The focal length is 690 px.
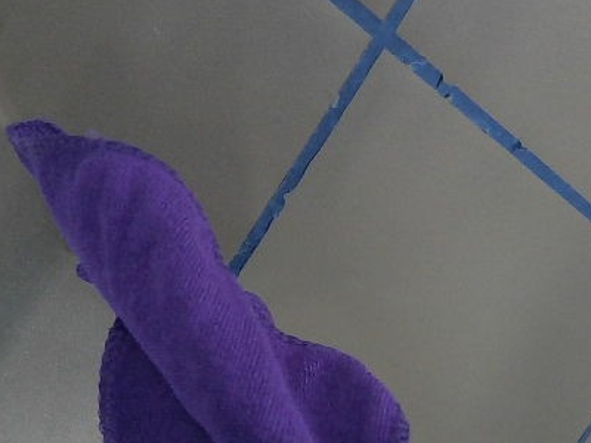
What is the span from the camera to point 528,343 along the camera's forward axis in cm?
52.9

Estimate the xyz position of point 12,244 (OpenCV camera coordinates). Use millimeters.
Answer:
(-140, 12, 345)

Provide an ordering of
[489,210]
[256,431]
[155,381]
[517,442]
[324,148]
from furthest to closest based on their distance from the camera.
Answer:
[517,442]
[489,210]
[324,148]
[155,381]
[256,431]

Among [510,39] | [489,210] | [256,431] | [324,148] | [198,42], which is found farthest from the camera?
[489,210]

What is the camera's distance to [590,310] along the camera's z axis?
0.546m

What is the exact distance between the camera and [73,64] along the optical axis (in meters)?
0.328

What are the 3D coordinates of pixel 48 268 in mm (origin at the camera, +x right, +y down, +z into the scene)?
(-127, 24, 355)

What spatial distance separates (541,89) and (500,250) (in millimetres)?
113

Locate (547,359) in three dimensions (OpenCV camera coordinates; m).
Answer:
(0.204, 0.112, 0.545)

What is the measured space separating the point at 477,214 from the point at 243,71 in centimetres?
19.4

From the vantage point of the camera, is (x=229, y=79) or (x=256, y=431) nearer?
(x=256, y=431)

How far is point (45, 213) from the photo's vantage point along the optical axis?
34.4 cm

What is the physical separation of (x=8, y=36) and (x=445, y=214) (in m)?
0.275

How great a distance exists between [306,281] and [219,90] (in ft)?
0.427

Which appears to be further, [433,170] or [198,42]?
[433,170]

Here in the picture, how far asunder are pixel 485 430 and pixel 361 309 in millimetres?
184

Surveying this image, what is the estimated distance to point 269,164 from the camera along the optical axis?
38.6 centimetres

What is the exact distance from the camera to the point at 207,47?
35.1cm

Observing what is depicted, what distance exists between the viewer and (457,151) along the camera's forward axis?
436mm

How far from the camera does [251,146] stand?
14.89 inches

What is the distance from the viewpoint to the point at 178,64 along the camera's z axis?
0.347m

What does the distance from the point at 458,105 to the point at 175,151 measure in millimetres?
178

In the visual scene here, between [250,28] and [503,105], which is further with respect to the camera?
[503,105]
